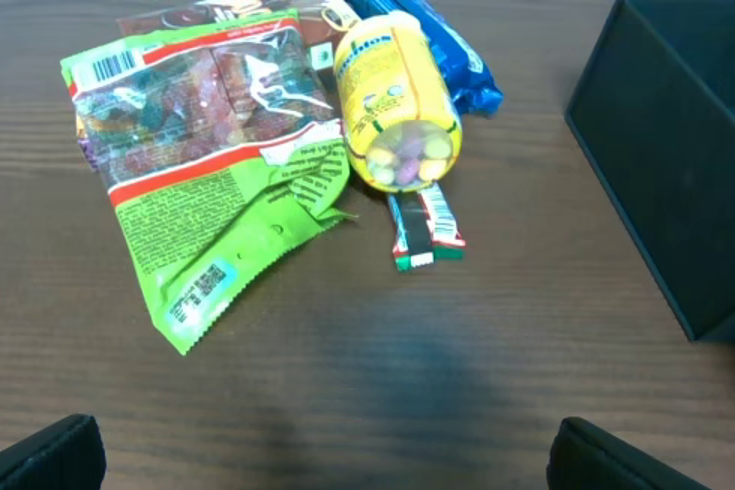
Along the gripper's pointing direction, would the long glossy blue biscuit packet at [476, 95] lie beyond a 200 mm advance? Return a boolean.
True

How far sideways must you move the gripper to be aligned with the long glossy blue biscuit packet at [476, 95]?
Right 104 mm

Need the vertical delta between the gripper's pointing axis and the long glossy blue biscuit packet at [476, 95] in tool coordinates.
Up 35 mm

